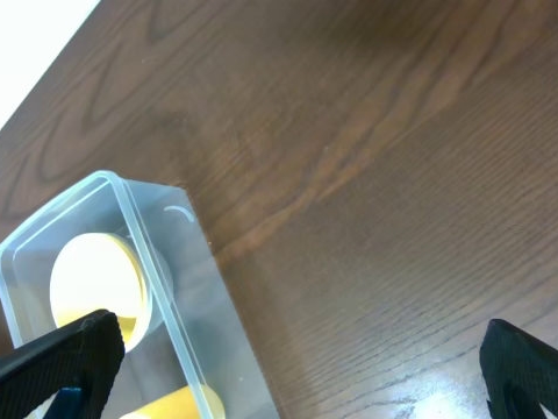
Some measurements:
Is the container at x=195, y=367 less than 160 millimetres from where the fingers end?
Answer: No.
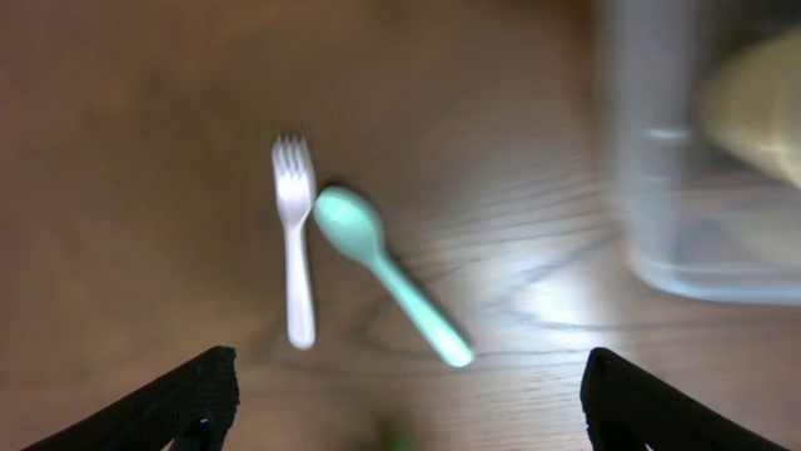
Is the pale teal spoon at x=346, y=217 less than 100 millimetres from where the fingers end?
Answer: No.
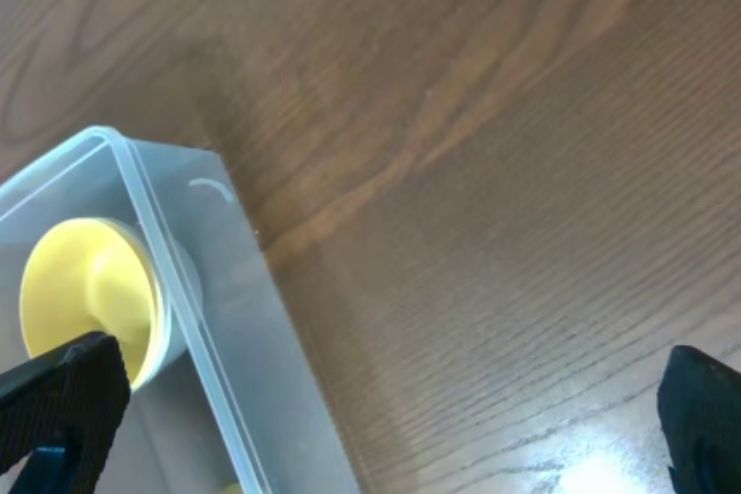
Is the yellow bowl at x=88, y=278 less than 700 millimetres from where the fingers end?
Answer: Yes.
